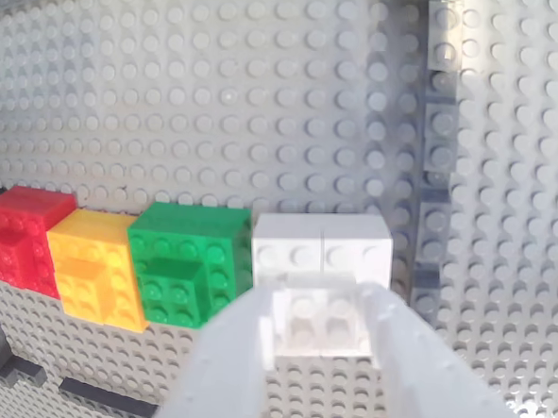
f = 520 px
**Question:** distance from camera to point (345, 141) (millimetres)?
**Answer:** 142

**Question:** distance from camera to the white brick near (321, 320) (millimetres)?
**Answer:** 115

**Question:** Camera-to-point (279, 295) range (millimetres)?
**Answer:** 114

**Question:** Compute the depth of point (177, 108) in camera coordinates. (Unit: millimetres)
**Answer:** 150

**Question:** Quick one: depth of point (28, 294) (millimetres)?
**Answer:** 210

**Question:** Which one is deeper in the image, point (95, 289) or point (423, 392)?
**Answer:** point (95, 289)

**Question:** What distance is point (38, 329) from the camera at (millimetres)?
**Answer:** 219

